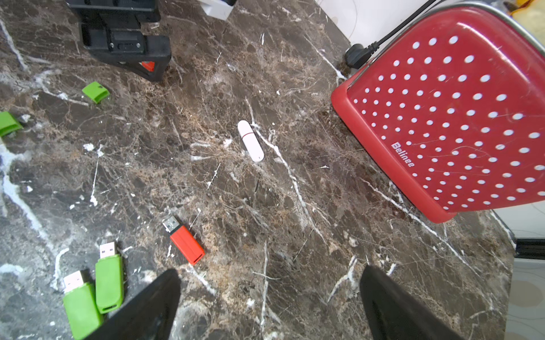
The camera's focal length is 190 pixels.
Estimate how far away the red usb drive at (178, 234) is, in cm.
19.7
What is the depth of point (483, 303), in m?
0.324
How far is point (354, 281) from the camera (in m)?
0.261
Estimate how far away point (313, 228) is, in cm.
26.4
